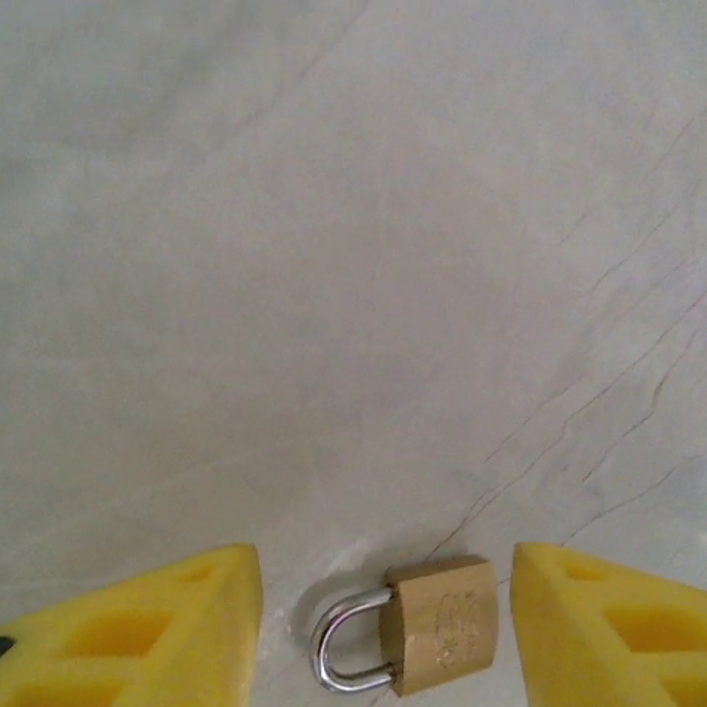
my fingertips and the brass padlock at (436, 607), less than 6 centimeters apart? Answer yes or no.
yes

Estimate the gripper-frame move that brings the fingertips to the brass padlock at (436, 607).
right: 1.1 centimeters, down: 2.8 centimeters, forward: 1.8 centimeters

